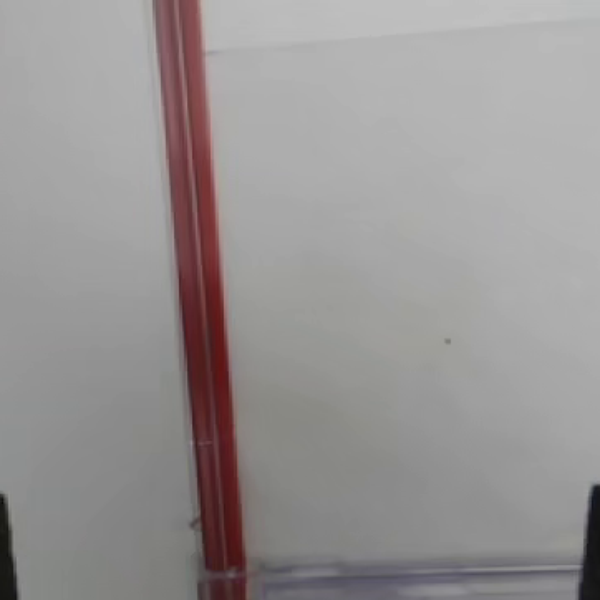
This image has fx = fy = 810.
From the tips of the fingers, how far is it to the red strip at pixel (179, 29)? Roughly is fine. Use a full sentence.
The straight-line distance between the gripper tips and the red strip at pixel (179, 29) is 12 cm.
